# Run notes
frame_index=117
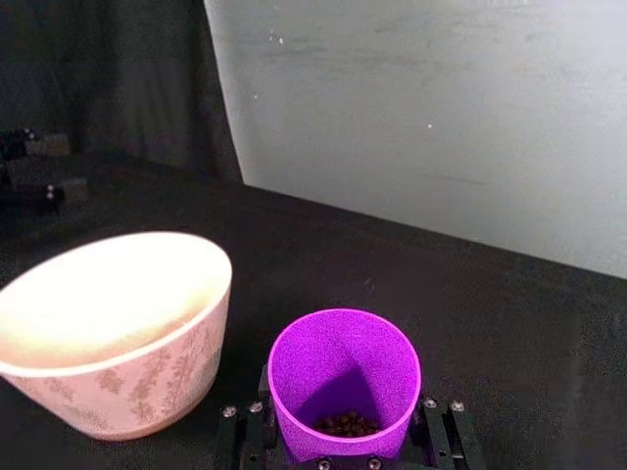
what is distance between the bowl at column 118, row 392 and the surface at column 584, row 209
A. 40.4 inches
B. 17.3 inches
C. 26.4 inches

C

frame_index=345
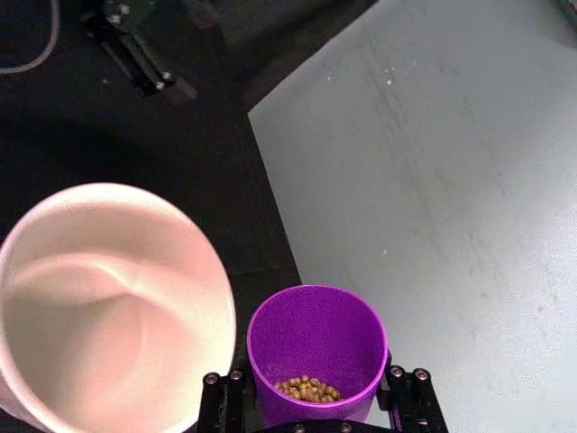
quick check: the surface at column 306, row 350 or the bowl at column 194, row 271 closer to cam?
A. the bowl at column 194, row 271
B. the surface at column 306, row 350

B

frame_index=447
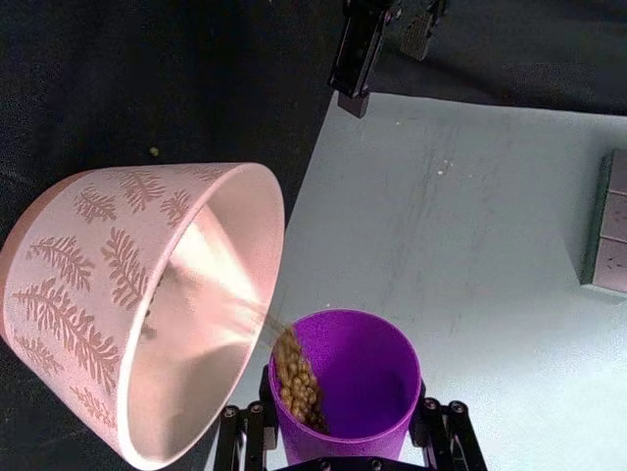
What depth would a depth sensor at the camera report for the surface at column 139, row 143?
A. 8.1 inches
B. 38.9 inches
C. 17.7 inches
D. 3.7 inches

A

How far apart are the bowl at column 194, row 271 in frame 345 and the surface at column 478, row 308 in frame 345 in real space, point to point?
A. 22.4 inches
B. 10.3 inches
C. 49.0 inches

A

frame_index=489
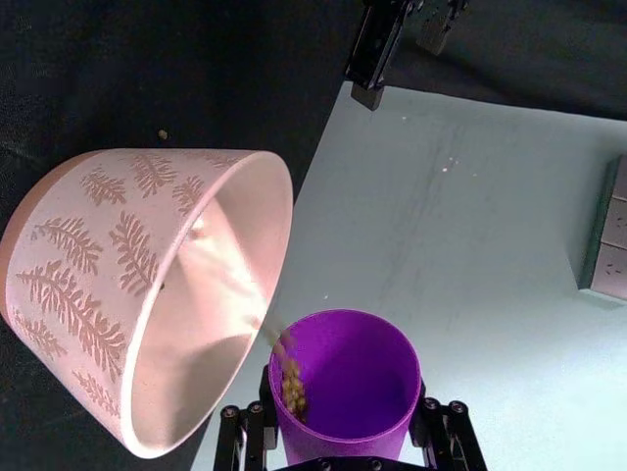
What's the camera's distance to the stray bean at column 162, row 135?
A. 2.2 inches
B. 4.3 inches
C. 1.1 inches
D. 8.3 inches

D

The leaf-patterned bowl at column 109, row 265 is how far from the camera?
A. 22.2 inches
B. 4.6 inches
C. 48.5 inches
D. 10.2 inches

B

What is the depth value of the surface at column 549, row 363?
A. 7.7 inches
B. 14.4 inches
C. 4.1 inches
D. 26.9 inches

D

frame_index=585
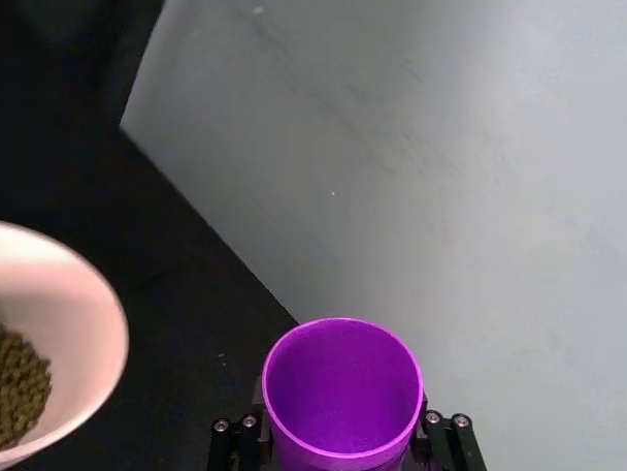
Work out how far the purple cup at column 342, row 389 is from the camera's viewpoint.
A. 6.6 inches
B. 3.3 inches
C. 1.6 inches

A

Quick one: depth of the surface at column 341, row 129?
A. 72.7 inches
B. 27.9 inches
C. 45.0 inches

B

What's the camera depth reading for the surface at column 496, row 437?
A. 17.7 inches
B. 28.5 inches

B

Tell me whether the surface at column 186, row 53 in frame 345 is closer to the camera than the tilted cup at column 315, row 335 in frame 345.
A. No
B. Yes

A

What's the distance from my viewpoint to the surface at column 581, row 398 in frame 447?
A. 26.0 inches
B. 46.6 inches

A

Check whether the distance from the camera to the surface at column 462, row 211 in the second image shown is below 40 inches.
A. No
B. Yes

B

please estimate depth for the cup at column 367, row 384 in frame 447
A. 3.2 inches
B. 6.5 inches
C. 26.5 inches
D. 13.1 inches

B

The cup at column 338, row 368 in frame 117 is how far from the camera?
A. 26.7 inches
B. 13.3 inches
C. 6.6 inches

C

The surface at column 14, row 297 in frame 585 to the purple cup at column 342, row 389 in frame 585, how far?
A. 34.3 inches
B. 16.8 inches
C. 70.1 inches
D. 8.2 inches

D

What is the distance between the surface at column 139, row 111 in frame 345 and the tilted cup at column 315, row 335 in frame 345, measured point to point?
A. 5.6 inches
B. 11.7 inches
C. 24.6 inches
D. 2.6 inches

B

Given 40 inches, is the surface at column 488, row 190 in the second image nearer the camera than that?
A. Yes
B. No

A

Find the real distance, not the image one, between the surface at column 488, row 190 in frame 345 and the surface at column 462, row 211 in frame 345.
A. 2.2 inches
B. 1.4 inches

A

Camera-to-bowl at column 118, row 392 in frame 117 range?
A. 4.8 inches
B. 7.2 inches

B

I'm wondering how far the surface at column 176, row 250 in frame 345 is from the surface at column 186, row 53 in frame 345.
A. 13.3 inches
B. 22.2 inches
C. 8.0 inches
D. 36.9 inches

A

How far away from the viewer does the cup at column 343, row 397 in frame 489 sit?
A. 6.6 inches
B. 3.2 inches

A

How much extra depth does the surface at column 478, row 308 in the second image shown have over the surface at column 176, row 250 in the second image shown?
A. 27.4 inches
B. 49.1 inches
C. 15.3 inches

C

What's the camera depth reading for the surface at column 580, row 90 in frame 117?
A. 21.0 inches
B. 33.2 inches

A

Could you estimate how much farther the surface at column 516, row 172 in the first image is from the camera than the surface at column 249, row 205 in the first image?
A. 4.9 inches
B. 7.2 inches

A

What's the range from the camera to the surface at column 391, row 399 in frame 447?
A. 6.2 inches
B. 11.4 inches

A

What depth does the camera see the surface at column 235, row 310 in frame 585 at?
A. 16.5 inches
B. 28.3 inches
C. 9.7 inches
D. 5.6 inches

A

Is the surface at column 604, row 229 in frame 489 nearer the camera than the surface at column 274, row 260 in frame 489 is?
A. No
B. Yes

A

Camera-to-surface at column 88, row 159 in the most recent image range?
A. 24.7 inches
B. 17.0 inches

B

